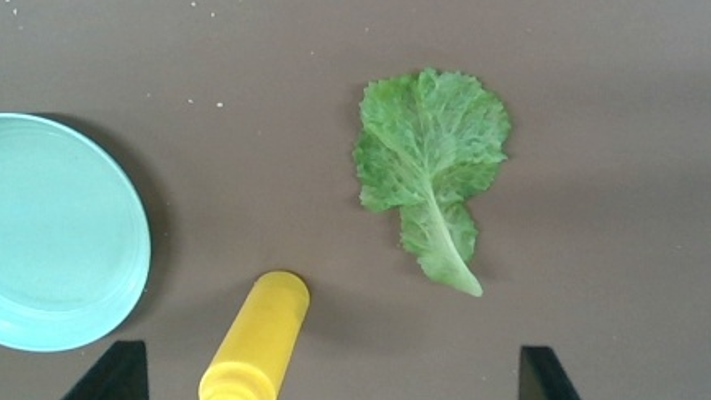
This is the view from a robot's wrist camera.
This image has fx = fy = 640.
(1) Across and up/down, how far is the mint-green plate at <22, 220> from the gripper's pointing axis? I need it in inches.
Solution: 10.9 inches to the left / 2.1 inches down
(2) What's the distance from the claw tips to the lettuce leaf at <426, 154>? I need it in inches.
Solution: roughly 12.0 inches
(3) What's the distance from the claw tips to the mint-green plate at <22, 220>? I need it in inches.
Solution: roughly 17.5 inches
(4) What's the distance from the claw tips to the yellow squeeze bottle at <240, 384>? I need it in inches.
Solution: roughly 9.2 inches
